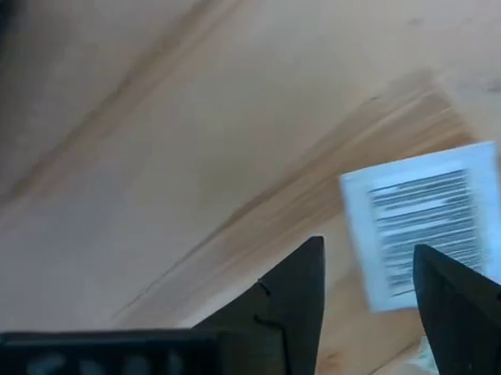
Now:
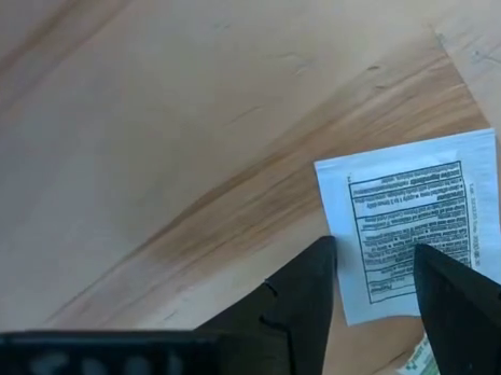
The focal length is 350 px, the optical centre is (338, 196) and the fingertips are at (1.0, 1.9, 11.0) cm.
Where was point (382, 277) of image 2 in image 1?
[400, 272]
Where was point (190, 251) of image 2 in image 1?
[241, 247]
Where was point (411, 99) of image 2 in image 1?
[409, 121]
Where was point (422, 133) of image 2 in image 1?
[421, 148]
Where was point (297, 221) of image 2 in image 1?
[328, 221]
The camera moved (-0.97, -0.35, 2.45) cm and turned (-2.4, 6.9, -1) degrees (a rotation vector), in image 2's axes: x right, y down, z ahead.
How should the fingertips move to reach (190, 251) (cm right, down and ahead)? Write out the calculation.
Same point in image 1: (241, 247)
Lens distortion: small
Without the rotation = (241, 247) rotated by (2.4, -6.9, 1) degrees = (194, 232)
Disparity in y = 232 - 251 = -19 px
Pixels from centre = 232 - 196 = 36 px
Depth = (focal length * move down - pixels from centre * move ahead) / disparity = (350 * (-0.35) - 36 * 2.45) / (-19) = (-122.5 - 88.2) / (-19) = -210.7 / (-19) = 11.1 cm
Right of the camera = (x - centre x) * depth / focal length = (190 - 338) * 11.1 / 350 = -4.7 cm
Down from the camera = (y - centre y) * depth / focal length = (251 - 196) * 11.1 / 350 = 1.7 cm
Offset = (right, down, depth) - fingertips = (-4.7, 1.7, 11.1) - (1.0, 1.9, 11.0) = (-5.7, -0.2, 0.1) cm
Would closing now pinch that exact spot? no
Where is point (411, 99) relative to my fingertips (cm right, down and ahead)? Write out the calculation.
Same point in image 1: (409, 121)
Lens distortion: small
Without the rotation = (409, 121) rotated by (2.4, -6.9, 1) degrees = (368, 108)
Disparity in x = 368 - 411 = -43 px
Pixels from centre = 368 - 338 = 30 px
Depth = (focal length * move right - pixels from centre * move ahead) / disparity = (350 * (-0.97) - 30 * 2.45) / (-43) = (-339.5 - 73.5) / (-43) = -413 / (-43) = 9.6 cm
Right of the camera = (x - centre x) * depth / focal length = (411 - 338) * 9.6 / 350 = 2.0 cm
Down from the camera = (y - centre y) * depth / focal length = (99 - 196) * 9.6 / 350 = -2.7 cm
Offset = (right, down, depth) - fingertips = (2.0, -2.7, 9.6) - (1.0, 1.9, 11.0) = (1.0, -4.6, -1.4) cm
Would closing now pinch that exact spot? no
